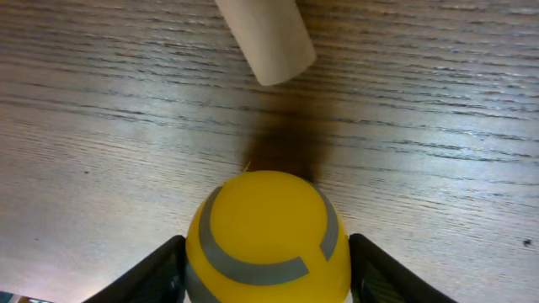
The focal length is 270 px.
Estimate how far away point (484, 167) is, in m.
0.090
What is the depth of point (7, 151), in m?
0.136
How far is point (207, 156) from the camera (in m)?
0.111
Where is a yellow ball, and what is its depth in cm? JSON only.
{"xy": [266, 245], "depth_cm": 7.5}
